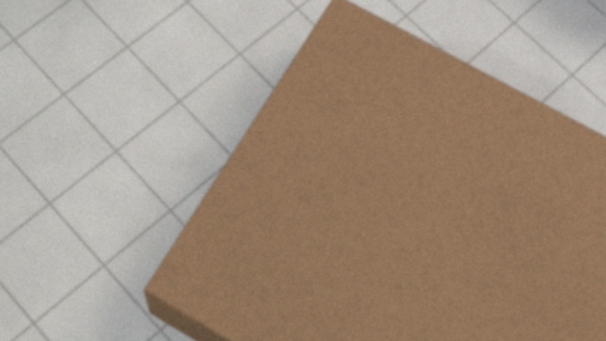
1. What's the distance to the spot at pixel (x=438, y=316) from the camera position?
Roughly 411mm
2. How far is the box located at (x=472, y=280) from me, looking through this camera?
Roughly 418mm
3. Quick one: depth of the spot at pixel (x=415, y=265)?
Roughly 418mm
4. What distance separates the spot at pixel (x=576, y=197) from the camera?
Roughly 436mm
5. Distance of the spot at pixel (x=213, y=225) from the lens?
Roughly 415mm
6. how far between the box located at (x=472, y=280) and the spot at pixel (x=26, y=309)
Roughly 208mm
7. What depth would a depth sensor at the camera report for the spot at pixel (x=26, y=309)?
Roughly 443mm
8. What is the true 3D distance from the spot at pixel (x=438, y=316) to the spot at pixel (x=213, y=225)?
Roughly 105mm
